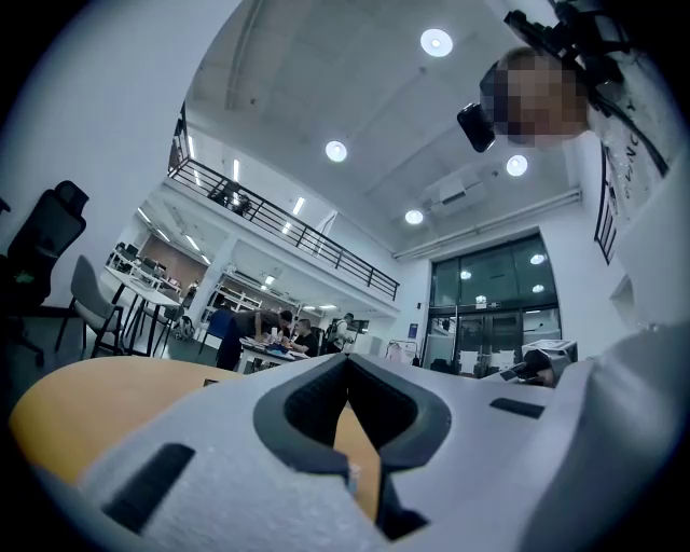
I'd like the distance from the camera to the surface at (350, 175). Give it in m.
roughly 3.90m
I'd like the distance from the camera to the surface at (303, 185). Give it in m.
roughly 4.19m
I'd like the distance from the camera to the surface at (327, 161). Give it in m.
roughly 3.62m
